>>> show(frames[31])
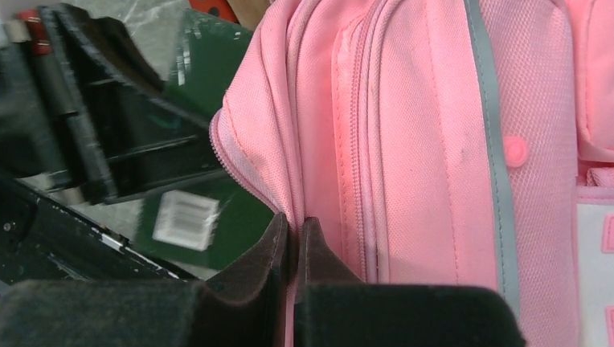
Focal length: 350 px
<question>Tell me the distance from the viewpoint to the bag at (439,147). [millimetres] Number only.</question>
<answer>139</answer>
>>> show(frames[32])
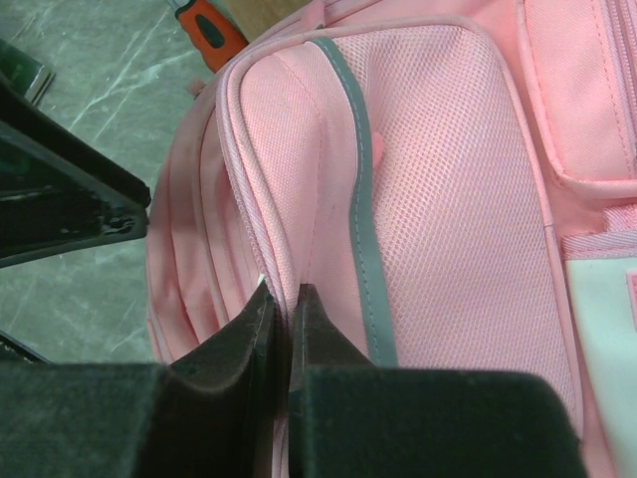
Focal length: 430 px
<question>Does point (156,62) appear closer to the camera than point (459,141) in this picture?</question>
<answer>no</answer>
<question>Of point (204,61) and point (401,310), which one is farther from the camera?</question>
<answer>point (204,61)</answer>
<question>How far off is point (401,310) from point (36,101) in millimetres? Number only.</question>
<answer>414</answer>
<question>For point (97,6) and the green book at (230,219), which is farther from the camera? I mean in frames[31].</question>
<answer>point (97,6)</answer>
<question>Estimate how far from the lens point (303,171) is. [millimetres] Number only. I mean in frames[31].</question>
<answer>141</answer>
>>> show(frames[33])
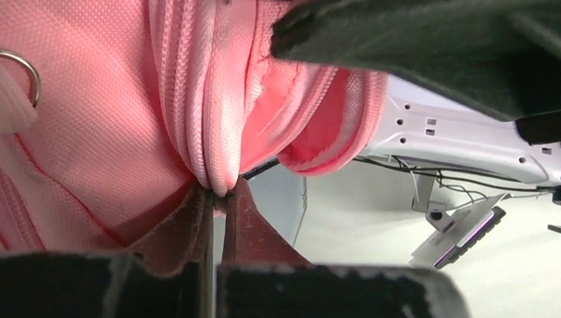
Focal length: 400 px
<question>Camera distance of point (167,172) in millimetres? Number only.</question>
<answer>121</answer>
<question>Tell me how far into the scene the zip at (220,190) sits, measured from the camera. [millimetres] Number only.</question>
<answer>119</answer>
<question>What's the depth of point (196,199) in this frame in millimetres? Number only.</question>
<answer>112</answer>
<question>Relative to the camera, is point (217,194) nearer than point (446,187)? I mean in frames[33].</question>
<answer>yes</answer>
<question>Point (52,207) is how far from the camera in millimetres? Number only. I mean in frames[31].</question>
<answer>446</answer>
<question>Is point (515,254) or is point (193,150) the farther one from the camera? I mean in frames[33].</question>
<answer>point (515,254)</answer>
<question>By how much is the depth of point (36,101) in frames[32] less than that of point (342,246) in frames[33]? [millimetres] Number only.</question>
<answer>961</answer>
